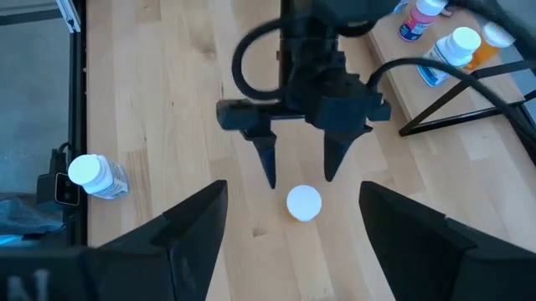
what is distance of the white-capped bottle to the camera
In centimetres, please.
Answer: Somewhere near 35.8 cm.
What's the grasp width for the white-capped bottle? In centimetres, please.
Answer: Around 4.7 cm, I'd say.
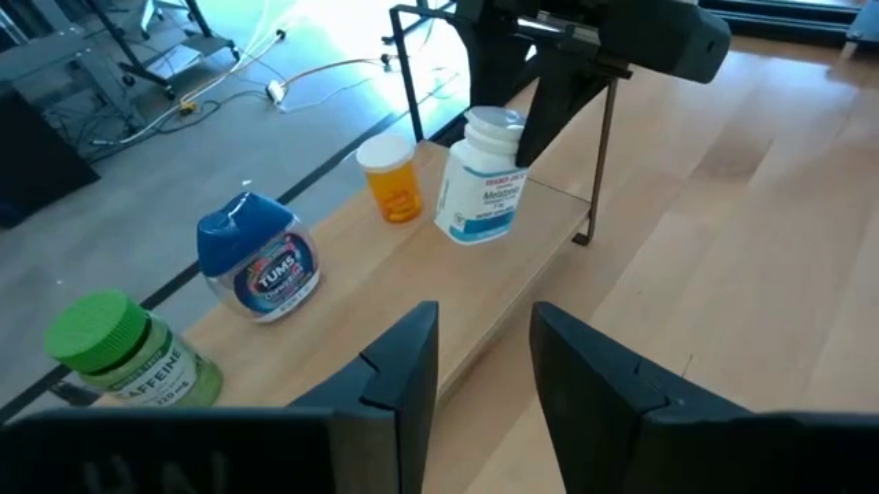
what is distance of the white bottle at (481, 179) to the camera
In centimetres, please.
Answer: Somewhere near 27.5 cm.
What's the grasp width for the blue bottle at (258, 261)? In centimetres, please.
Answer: Around 6.6 cm, I'd say.
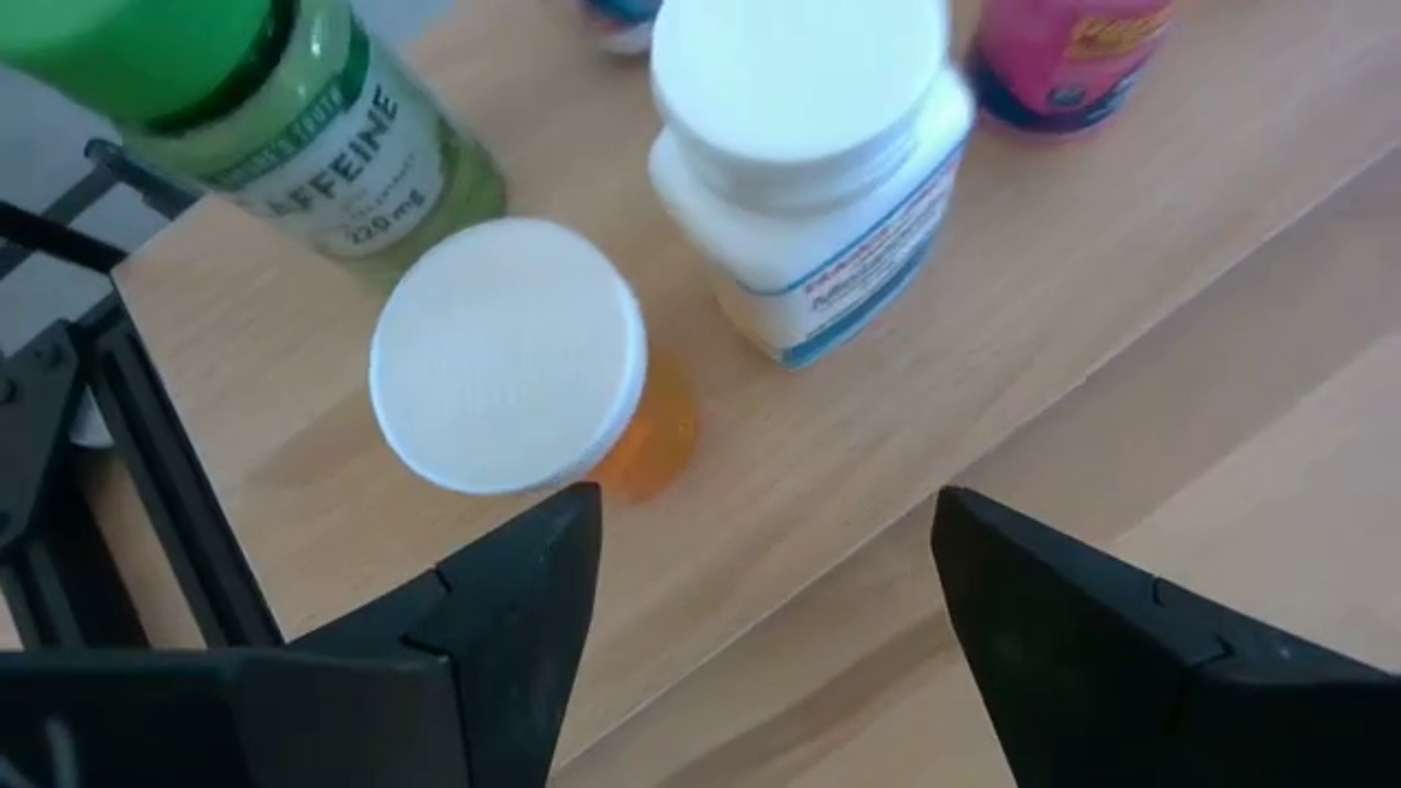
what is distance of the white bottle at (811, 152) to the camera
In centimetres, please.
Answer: Somewhere near 8.8 cm.
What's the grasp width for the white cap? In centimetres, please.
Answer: Around 4.3 cm, I'd say.
